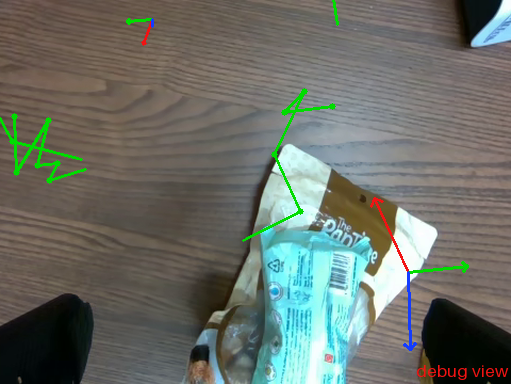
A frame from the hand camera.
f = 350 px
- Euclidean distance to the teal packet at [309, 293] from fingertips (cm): 15.4
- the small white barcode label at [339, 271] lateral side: right
